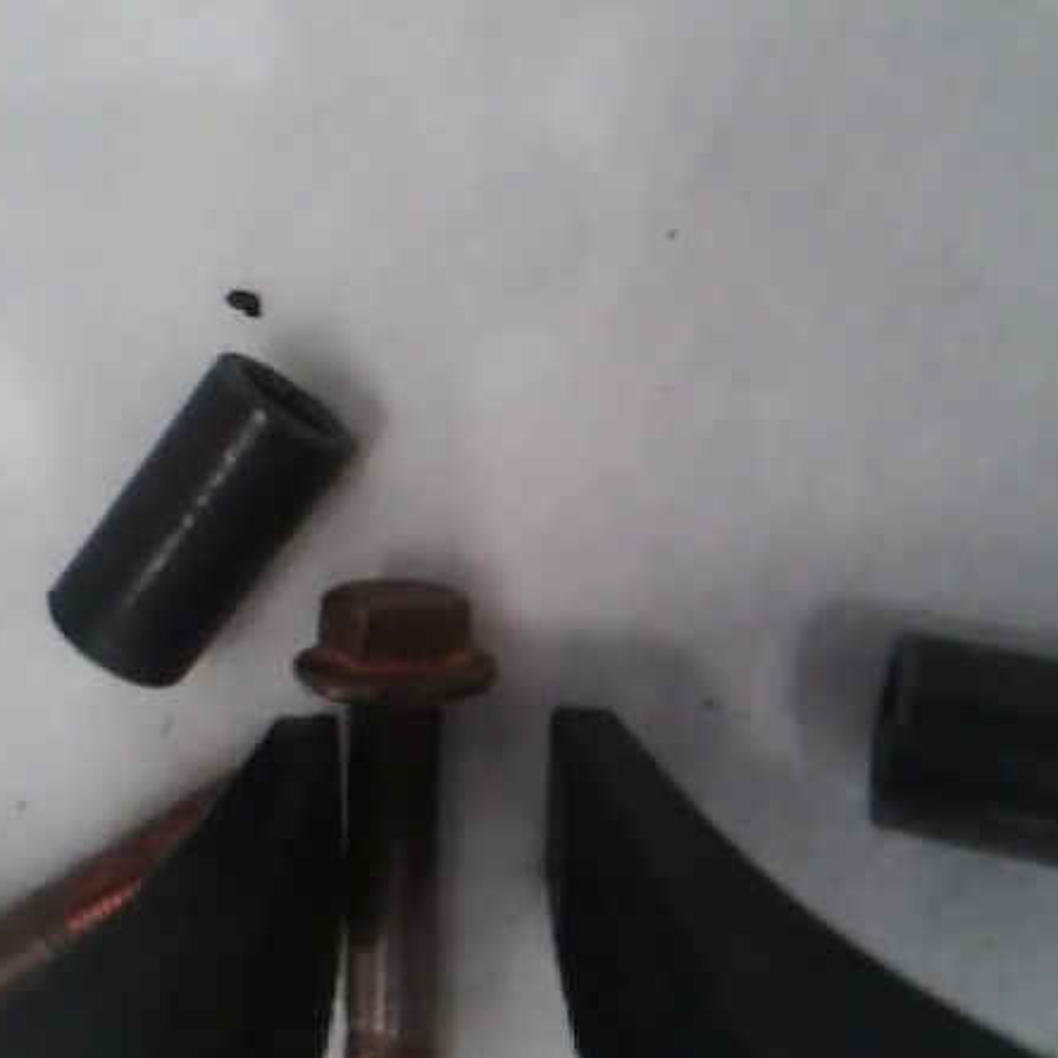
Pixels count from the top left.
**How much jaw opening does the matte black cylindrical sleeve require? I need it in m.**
Approx. 0.016 metres.

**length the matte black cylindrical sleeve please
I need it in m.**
Approx. 0.035 metres.

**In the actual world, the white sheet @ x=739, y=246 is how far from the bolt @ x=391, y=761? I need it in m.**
Approx. 0.060 metres.

